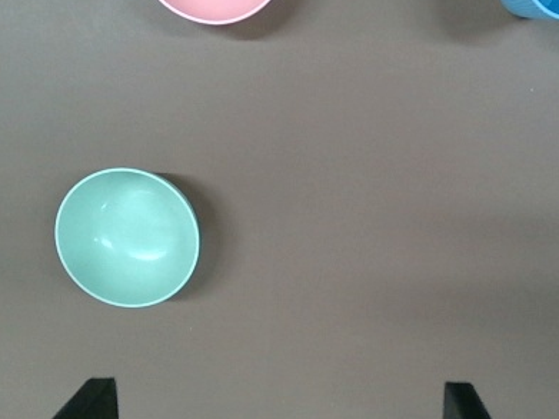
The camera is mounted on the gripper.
Q: Is the green bowl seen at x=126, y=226 positioned to the left or right of the gripper in this frame?
A: left
Q: What's the forward offset of the green bowl from the fingertips along the tool axis? A rough figure will do.
A: approx. 403 millimetres
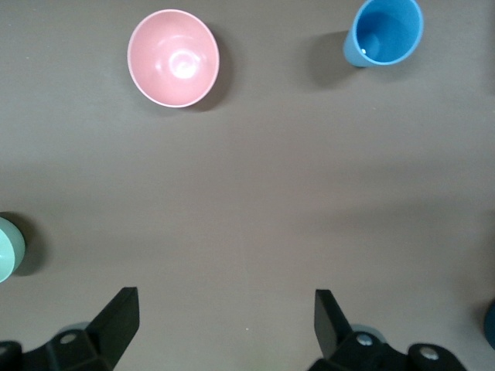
Q: Is the pink bowl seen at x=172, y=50 positioned to the left or right of the gripper in this frame?
A: left
Q: What's the forward offset of the pink bowl from the fingertips along the tool axis? A rough figure will do.
A: approx. 340 millimetres
